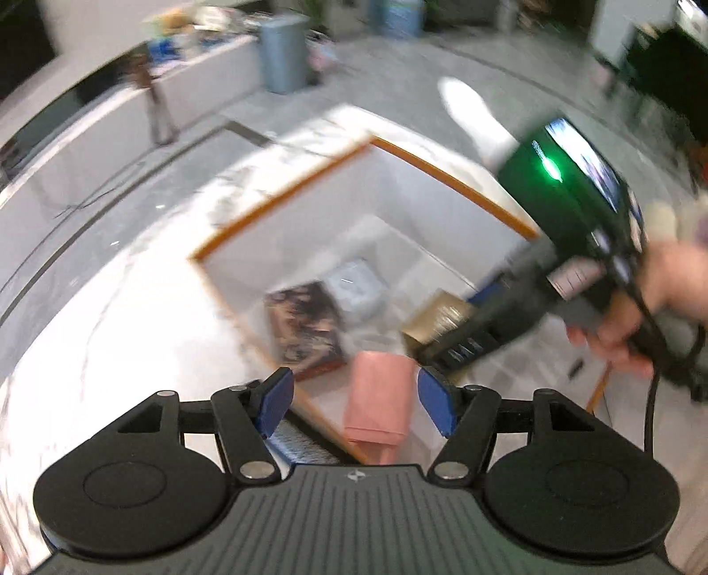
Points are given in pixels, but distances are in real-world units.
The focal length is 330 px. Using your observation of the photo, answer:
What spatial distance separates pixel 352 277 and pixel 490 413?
21.8 centimetres

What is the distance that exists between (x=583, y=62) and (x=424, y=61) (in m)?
2.090

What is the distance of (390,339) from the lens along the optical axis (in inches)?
11.51

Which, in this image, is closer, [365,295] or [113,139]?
[365,295]

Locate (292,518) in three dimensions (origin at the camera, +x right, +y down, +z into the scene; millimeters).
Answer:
(-10, 36, 45)

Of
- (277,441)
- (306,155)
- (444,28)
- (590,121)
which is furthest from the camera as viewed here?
(444,28)

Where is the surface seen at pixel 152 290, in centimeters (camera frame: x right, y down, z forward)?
(-23.4, -0.6, 33.1)

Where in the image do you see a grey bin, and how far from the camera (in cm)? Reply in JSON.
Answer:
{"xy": [282, 50], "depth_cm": 119.6}

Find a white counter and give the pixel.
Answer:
(89,124)

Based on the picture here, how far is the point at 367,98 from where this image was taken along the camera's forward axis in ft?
4.346

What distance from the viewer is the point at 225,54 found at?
1170 millimetres

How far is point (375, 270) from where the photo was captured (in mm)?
328

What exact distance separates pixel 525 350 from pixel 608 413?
116mm

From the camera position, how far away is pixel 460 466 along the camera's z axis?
61 millimetres

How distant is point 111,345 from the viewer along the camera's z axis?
0.297m

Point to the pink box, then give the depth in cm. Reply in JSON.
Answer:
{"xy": [379, 397], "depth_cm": 21.8}

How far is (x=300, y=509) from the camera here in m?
0.047

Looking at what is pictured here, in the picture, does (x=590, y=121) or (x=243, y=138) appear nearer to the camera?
(x=243, y=138)

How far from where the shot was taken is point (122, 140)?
108.3 cm

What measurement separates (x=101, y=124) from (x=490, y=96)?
184.7 cm
